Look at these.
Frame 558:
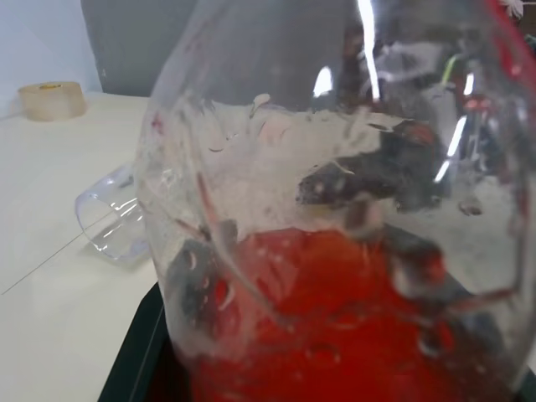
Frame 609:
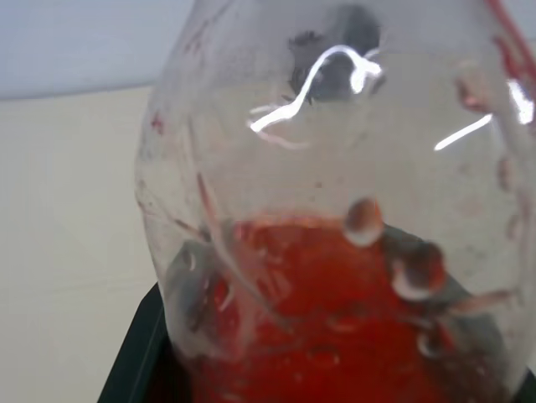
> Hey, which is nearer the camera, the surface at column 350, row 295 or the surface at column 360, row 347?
The surface at column 360, row 347.
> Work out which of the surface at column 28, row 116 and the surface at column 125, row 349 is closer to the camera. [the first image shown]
The surface at column 125, row 349.
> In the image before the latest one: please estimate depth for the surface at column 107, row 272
Around 10.4 in.
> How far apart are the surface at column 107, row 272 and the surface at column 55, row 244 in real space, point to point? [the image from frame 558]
Around 2.7 in.
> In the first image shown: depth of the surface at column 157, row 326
Around 2.7 in.
